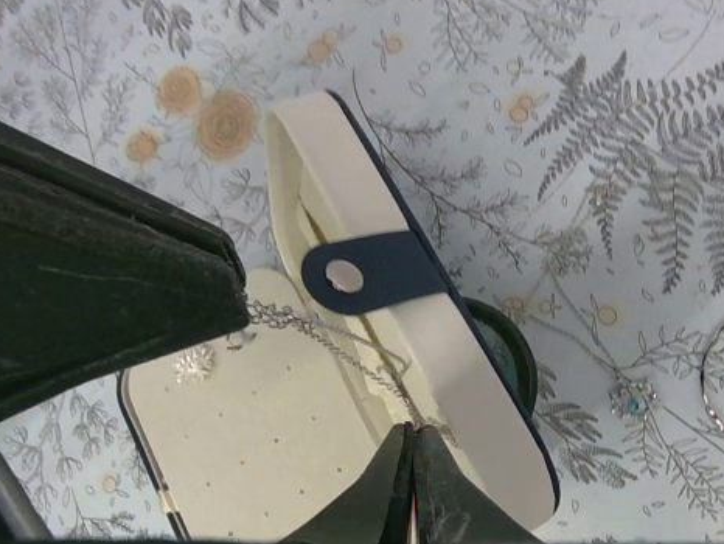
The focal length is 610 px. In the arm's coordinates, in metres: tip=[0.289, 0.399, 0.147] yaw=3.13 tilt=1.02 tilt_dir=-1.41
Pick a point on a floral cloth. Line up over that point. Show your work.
Floral cloth: at (625, 160)
Going straight down, the gripper lands at: (502, 439)
Error right in the picture ≈ 0.060 m
Error up in the picture ≈ 0.125 m
Picture right, in the arm's axes = (cos(yaw), sin(yaw)) = (cos(3.13), sin(3.13)) = (-1.000, 0.012)
Picture up, in the arm's axes = (-sin(yaw), cos(yaw)) = (-0.012, -1.000)
Move = error right × picture right + error up × picture up = 0.060 × (-1.000, 0.012) + 0.125 × (-0.012, -1.000) = (-0.061, -0.124) m
Target = tip + move = (0.289, 0.399) + (-0.061, -0.124) = (0.228, 0.275) m
Distance to move = √((-0.061)² + (-0.124)²) = 0.138 m
Already lined up (within 0.02 m)? 0.138 ≥ 0.02, so no
